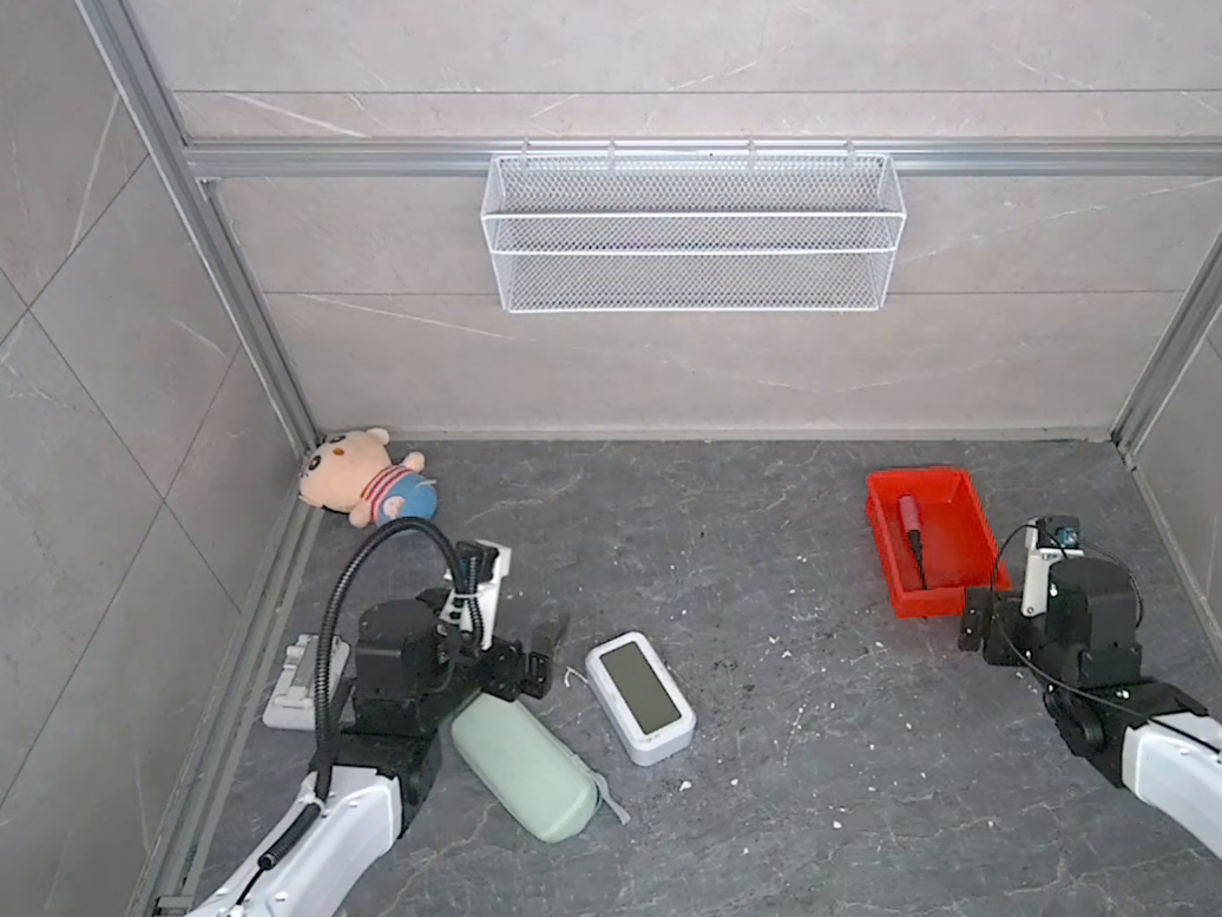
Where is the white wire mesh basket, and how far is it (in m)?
(556, 247), 0.902 m
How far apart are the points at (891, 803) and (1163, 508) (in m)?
0.649
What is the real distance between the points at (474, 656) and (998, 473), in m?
0.789
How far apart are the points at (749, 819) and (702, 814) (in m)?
0.049
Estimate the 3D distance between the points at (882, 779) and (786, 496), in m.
0.402
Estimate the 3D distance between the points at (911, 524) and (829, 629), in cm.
18.9
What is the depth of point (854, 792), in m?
0.907
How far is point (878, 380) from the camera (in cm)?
119.8
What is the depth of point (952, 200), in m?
0.997
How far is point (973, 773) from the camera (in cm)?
91.8
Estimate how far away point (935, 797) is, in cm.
90.3
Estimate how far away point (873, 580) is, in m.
1.083
